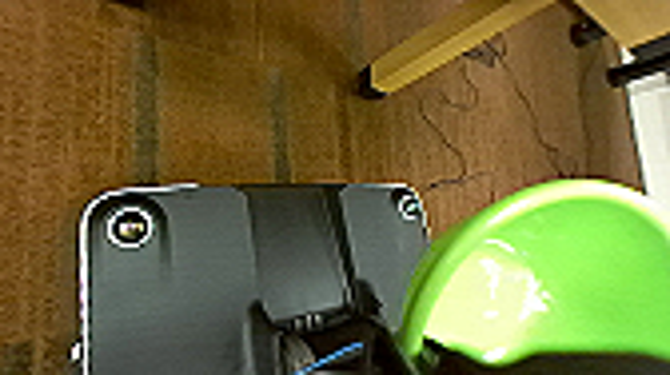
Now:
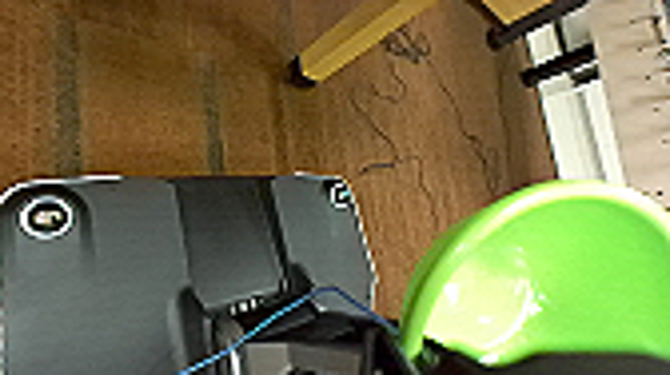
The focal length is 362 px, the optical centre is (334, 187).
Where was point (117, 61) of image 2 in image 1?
[195, 78]
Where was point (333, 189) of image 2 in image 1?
[401, 201]
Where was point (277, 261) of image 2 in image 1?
[342, 274]
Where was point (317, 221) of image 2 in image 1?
[384, 234]
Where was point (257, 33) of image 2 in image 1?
[324, 45]
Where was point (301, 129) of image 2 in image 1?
[367, 143]
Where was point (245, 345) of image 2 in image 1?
[315, 372]
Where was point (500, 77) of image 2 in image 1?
[583, 77]
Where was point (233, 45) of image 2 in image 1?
[301, 58]
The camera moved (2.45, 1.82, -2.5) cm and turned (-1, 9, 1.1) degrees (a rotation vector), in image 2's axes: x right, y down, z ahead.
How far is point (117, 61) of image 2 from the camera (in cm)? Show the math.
Match in image 1: (195, 78)
Lens distortion: small
Without the rotation = (195, 78) rotated by (1, -9, -1.1) degrees = (122, 66)
Disparity in x = 122 - 117 = 5 px, too small to triangulate
Depth ≈ 84.5 cm
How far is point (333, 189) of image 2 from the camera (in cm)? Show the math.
Match in image 1: (401, 201)
Lens distortion: small
Without the rotation = (401, 201) rotated by (1, -9, -1.1) degrees = (344, 194)
Disparity in x = 344 - 333 = 11 px
Pixels from centre = 344 - 334 = 10 px
Depth = (focal length × move right - pixels from centre × move ahead) / disparity = (362 × 2.45 - 10 × (-2.5)) / 11 = (886.9 - (-25)) / 11 = 911.9 / 11 = 82.9 cm
